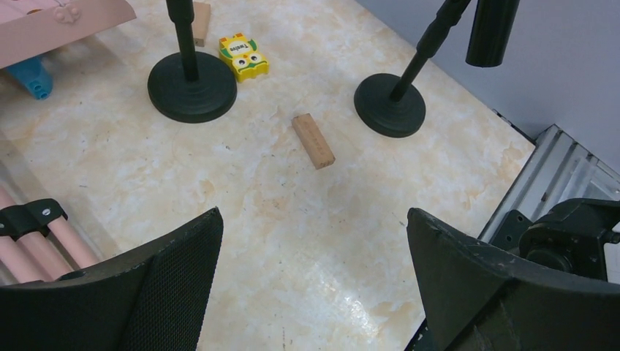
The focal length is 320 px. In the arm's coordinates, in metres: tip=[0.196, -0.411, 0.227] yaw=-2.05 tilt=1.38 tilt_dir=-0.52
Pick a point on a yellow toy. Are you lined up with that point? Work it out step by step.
Yellow toy: pixel (246, 61)
Going straight down, the gripper lands at: (271, 290)
Error right in the image ≈ -0.058 m
Error up in the image ≈ 0.292 m
Image right, in the arm's axes = (cos(yaw), sin(yaw)) = (cos(-2.05), sin(-2.05)) = (-0.461, -0.887)
Image up, in the arm's axes = (-sin(yaw), cos(yaw)) = (0.887, -0.461)
Move = error right × image right + error up × image up = -0.058 × (-0.461, -0.887) + 0.292 × (0.887, -0.461) = (0.286, -0.083) m
New position = tip + move = (0.196, -0.411) + (0.286, -0.083) = (0.482, -0.494) m
Length of the move = √(0.286² + (-0.083)²) = 0.298 m
Lined up (within 0.02 m)? 0.298 ≥ 0.02, so no
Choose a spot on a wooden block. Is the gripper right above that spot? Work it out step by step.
Wooden block: pixel (304, 124)
Going straight down, the gripper lands at: (271, 290)
Error right in the image ≈ 0.026 m
Error up in the image ≈ 0.203 m
Image right, in the arm's axes = (cos(yaw), sin(yaw)) = (cos(-2.05), sin(-2.05)) = (-0.461, -0.887)
Image up, in the arm's axes = (-sin(yaw), cos(yaw)) = (0.887, -0.461)
Move = error right × image right + error up × image up = 0.026 × (-0.461, -0.887) + 0.203 × (0.887, -0.461) = (0.168, -0.117) m
New position = tip + move = (0.196, -0.411) + (0.168, -0.117) = (0.364, -0.528) m
Length of the move = √(0.168² + (-0.117)²) = 0.205 m
Lined up (within 0.02 m)? 0.205 ≥ 0.02, so no
